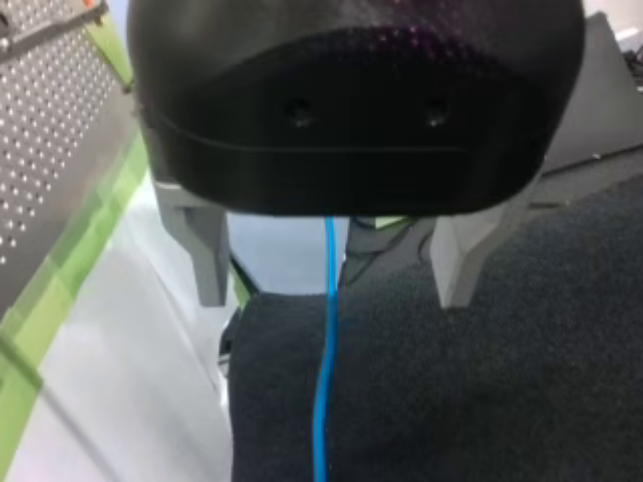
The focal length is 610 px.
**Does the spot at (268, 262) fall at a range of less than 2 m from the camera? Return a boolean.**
True

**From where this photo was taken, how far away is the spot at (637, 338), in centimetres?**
67.9 cm.

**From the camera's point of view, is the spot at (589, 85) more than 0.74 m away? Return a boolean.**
True

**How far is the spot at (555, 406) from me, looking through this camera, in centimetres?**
66.1 cm.

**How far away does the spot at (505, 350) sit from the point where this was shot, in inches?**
28.0 in.

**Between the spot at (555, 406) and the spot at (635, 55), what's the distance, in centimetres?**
104.2 cm.

